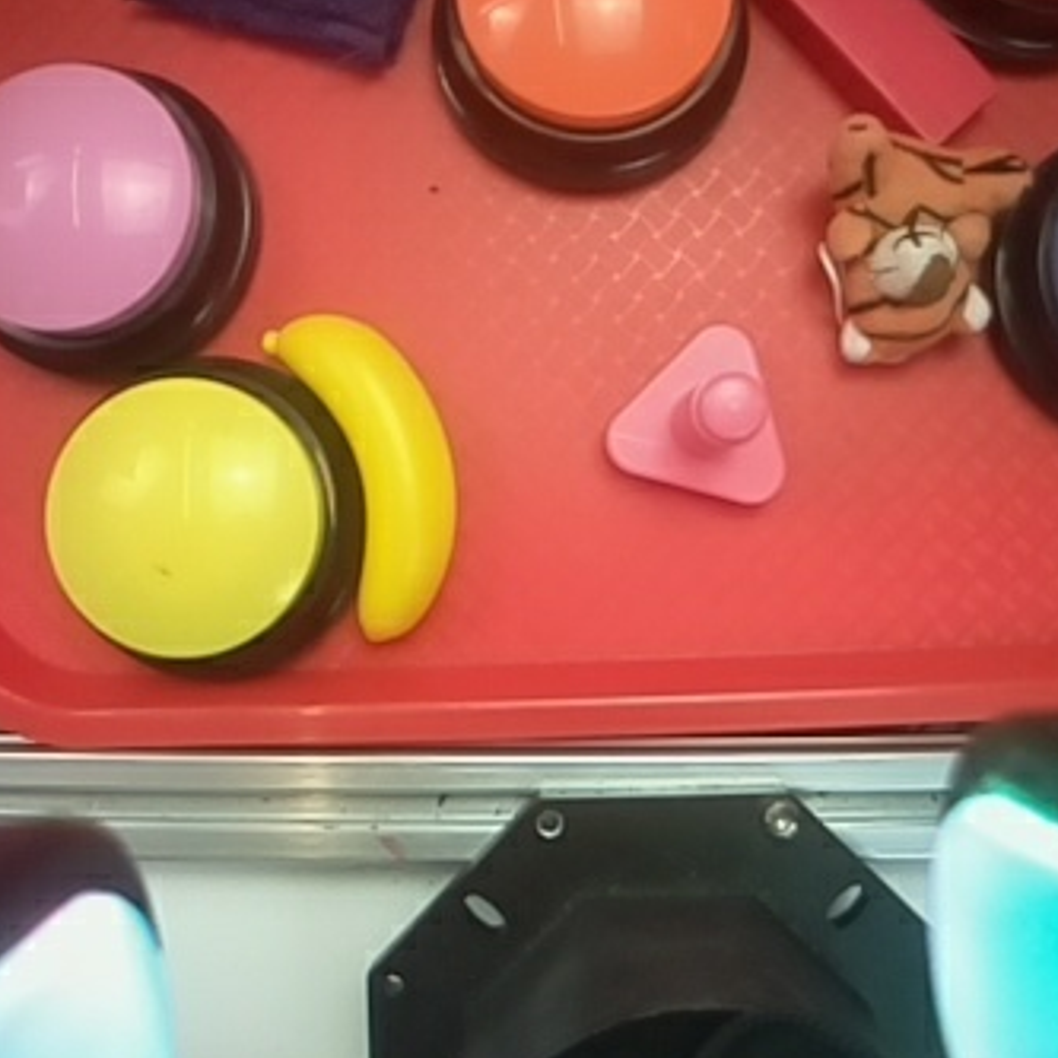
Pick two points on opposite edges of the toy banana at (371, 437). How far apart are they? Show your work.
Actual size: about 8.2 cm
Edges: (330, 314), (430, 609)
Apparent size = sqrt((430 - 330)^2 + (609 - 314)^2) = 311 px
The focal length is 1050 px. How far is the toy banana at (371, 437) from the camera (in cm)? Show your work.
Distance = focal length * actual size / apparent size = 1050 * 8.2 / 311 = 27.7 cm
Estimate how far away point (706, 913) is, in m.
0.25
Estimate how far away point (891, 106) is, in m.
0.28
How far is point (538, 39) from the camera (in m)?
0.26
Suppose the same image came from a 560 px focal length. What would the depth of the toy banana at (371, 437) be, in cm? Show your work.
Distance = focal length * actual size / apparent size = 560 * 8.2 / 311 = 14.8 cm
